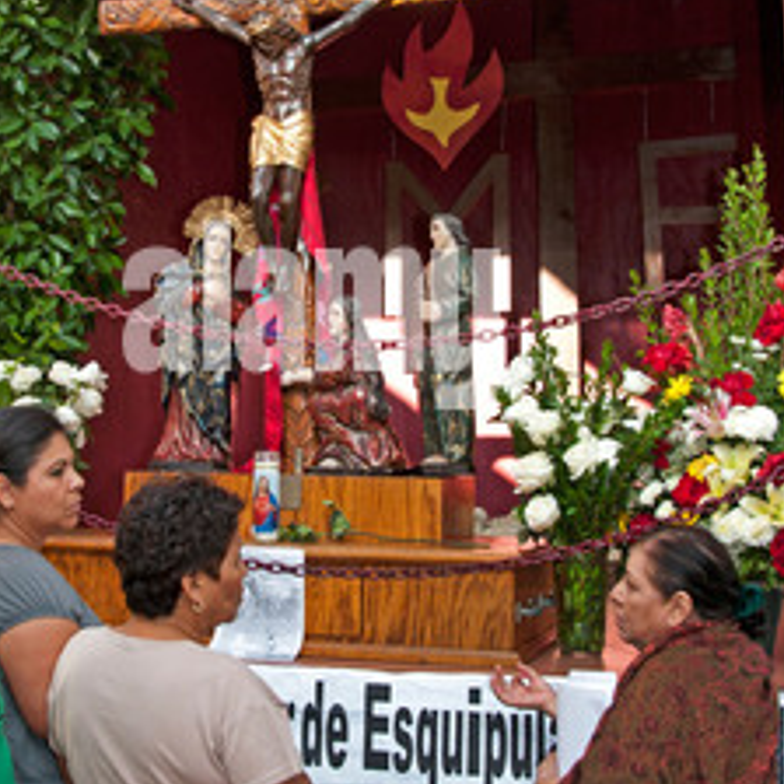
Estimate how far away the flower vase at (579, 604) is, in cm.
398.2
